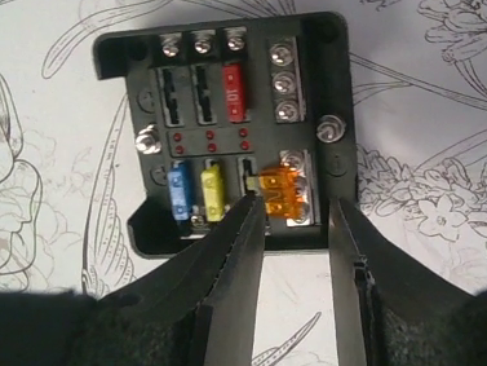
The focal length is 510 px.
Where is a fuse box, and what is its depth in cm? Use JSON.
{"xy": [227, 131], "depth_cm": 18.5}
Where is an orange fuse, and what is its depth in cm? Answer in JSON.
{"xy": [287, 192], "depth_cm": 18.7}
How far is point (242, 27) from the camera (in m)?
0.175
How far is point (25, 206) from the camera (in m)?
0.233
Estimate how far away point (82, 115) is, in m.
0.218
